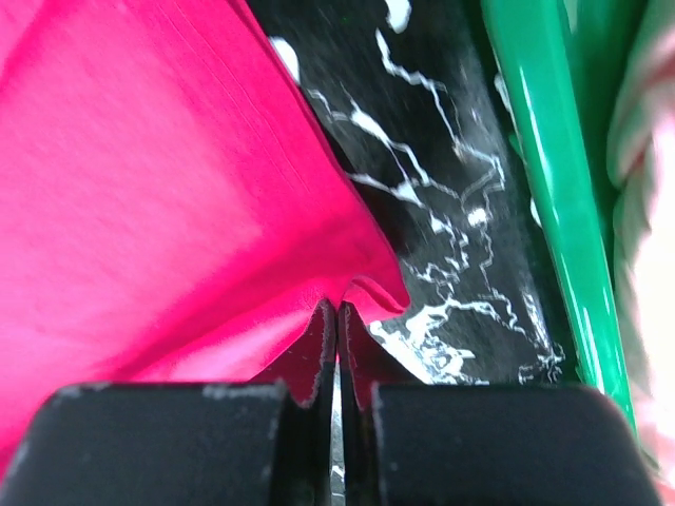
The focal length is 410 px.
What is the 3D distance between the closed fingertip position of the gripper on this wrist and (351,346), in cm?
4.9

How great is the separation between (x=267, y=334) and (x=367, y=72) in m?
0.135

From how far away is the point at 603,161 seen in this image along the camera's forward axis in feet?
0.476

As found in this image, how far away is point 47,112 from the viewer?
16.6 cm

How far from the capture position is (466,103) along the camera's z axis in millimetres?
148

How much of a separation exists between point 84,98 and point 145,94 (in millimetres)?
26

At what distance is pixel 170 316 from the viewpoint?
22.3 centimetres

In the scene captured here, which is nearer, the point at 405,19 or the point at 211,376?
the point at 405,19

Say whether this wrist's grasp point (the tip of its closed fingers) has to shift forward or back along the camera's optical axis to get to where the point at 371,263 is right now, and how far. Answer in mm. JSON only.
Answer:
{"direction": "forward", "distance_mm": 40}

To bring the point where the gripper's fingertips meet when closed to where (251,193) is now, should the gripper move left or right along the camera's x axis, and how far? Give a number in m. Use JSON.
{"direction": "left", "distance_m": 0.037}

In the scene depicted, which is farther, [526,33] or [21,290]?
[21,290]

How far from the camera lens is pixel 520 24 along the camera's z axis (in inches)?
3.11

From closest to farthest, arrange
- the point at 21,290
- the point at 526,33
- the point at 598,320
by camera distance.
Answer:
the point at 526,33, the point at 598,320, the point at 21,290

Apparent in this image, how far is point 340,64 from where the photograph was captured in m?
0.145

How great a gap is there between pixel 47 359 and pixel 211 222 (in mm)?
162

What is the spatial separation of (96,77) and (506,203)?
0.552 feet

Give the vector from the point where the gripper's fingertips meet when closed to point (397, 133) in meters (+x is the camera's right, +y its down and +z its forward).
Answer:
(0.023, -0.067, 0.008)

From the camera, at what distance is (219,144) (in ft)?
0.545

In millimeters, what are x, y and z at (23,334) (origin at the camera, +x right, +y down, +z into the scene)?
(-190, 46, 244)

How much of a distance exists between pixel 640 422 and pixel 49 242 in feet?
1.010

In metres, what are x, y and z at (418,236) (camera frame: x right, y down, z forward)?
(0.033, -0.009, 0.181)

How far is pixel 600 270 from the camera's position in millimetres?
113

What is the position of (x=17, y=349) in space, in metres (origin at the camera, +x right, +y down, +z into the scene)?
(-0.200, 0.057, 0.251)

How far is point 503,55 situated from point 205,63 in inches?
4.32

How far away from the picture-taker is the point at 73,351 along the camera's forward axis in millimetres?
248

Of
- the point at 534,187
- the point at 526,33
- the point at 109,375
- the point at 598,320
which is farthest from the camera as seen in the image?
the point at 109,375
